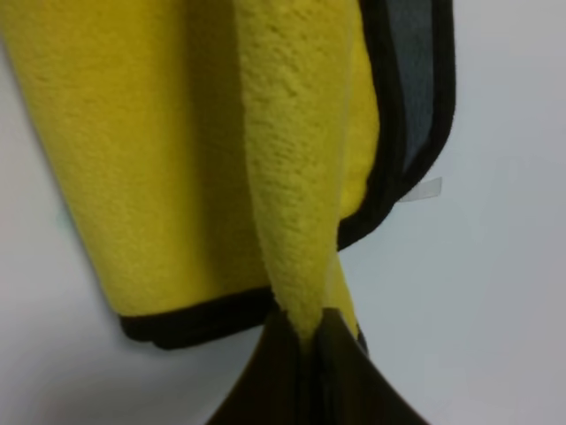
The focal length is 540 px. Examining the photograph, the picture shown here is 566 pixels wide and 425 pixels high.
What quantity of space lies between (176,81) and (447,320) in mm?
181

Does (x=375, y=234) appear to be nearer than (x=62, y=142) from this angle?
No

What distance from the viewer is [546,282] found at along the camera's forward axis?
0.940ft

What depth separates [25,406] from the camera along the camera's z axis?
0.669ft

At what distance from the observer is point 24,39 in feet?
0.49

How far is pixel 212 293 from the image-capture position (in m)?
0.18

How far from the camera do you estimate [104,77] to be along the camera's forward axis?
6.04 inches

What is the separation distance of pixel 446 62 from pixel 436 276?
10.4 centimetres

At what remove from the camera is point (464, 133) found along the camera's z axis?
239mm

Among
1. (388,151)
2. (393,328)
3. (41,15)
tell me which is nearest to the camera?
(41,15)

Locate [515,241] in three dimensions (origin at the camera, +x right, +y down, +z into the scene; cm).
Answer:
(11.4, 1.4, 27.0)

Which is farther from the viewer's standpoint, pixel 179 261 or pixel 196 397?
pixel 196 397

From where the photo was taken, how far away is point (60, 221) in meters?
0.19

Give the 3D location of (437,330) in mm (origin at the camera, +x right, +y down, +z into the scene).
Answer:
(75, 58, 268)

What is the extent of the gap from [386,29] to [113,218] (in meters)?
0.11

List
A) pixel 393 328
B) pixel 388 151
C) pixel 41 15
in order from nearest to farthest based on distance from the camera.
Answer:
pixel 41 15 < pixel 388 151 < pixel 393 328

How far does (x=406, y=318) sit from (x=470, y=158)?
0.263 ft

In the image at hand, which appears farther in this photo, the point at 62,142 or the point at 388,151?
the point at 388,151

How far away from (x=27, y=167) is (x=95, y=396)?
0.09 meters

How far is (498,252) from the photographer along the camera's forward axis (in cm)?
26.8

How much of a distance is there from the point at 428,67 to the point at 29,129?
13.9cm

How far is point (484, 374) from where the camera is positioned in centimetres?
29.0

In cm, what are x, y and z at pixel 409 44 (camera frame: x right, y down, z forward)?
(4.4, -5.9, 19.0)
